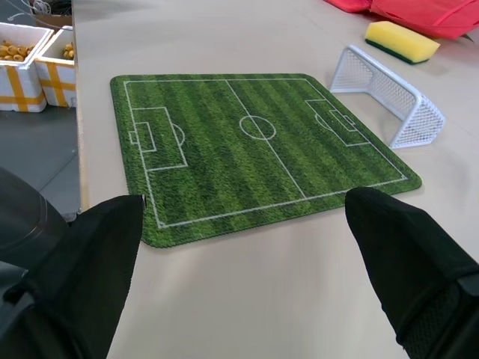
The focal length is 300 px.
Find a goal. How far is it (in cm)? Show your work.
Pixel: (387, 93)
Edges: (340, 58), (430, 143)
Size in the image = √((430 - 340)² + (143 - 58)²) = 124 px
Real size ≈ 12.7 cm
Depth = focal length × real size / size in the image = 300 × 12.7 / 124 = 30.7 cm
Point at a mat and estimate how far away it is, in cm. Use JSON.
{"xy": [247, 142], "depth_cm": 23.8}
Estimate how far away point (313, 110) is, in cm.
29.5
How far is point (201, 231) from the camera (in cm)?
17.1
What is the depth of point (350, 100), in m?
0.33
